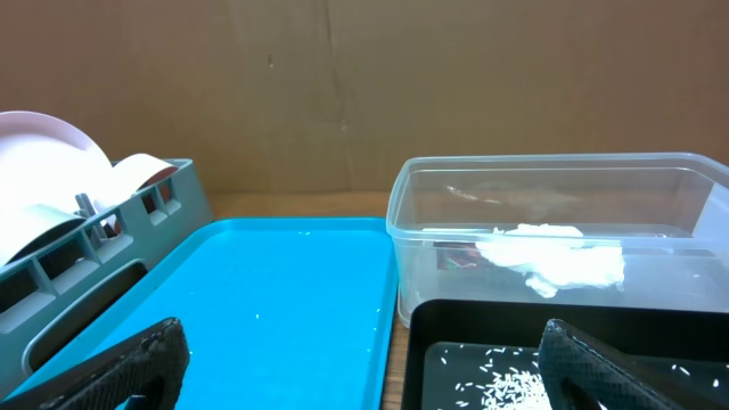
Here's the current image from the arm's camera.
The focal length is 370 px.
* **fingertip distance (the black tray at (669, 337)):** 307 mm.
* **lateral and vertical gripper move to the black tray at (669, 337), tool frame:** Right 234 mm, down 138 mm.
